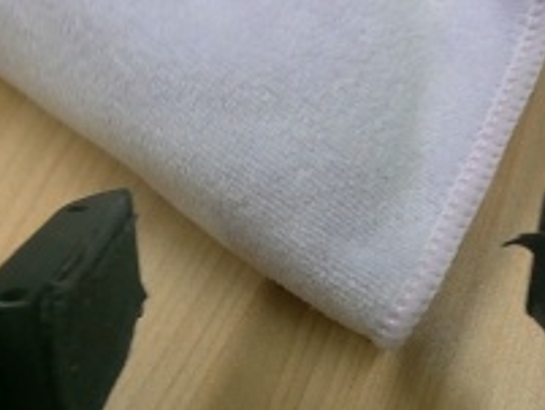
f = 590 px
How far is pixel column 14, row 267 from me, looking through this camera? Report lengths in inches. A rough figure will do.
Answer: 3
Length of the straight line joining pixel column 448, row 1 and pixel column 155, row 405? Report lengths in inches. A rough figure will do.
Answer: 5
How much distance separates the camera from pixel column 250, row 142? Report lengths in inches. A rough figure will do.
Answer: 5
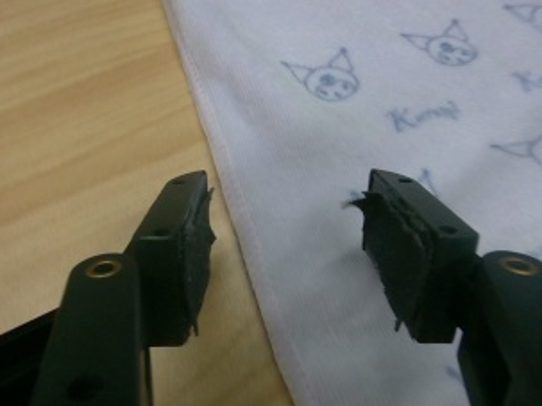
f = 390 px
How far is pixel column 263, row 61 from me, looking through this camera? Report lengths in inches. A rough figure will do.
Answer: 6
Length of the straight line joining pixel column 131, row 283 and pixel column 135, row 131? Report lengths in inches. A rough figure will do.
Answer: 3
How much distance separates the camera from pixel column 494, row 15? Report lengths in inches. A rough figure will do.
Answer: 7
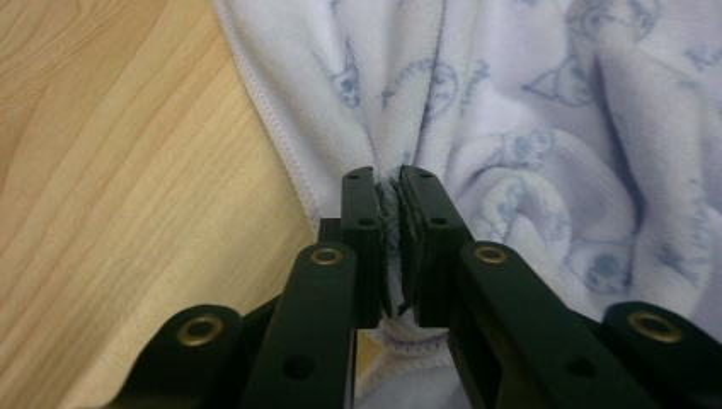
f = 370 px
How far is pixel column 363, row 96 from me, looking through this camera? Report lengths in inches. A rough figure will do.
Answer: 6
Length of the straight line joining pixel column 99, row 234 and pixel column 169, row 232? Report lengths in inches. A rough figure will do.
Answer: 1
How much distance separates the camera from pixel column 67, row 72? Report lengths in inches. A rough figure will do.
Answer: 6
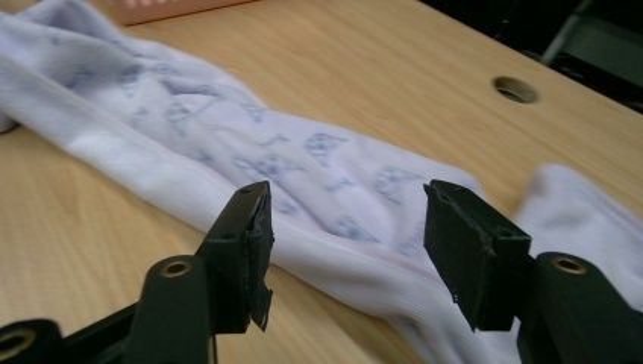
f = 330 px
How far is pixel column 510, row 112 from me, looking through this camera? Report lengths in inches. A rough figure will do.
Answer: 13
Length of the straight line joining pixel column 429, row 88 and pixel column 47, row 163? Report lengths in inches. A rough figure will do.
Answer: 13
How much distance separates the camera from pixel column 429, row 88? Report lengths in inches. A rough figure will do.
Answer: 13
